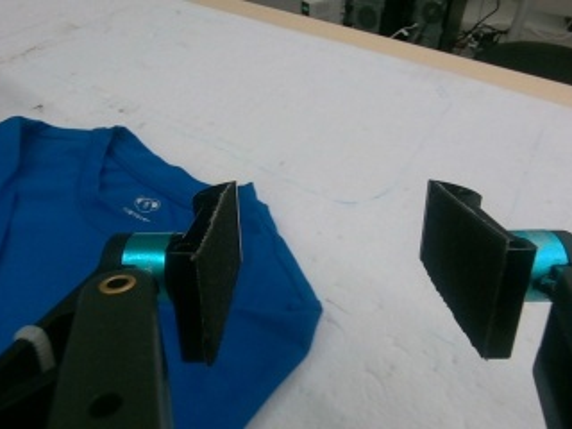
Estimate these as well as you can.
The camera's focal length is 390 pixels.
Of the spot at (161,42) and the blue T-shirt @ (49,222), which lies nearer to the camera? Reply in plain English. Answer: The spot at (161,42) and the blue T-shirt @ (49,222) differ in depth, and the closer of them is the blue T-shirt @ (49,222).
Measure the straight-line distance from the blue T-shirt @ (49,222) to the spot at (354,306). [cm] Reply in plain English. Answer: The distance from the blue T-shirt @ (49,222) to the spot at (354,306) is 19.2 centimeters.
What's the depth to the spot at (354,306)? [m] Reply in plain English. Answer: The spot at (354,306) is at a depth of 0.200 meters.
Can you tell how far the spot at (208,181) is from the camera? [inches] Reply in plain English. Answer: The spot at (208,181) lies at roughly 10.5 inches from the camera.
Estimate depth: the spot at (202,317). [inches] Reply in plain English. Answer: From the lens, the spot at (202,317) is about 3.1 inches away.
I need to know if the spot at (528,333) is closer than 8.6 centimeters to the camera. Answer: No.
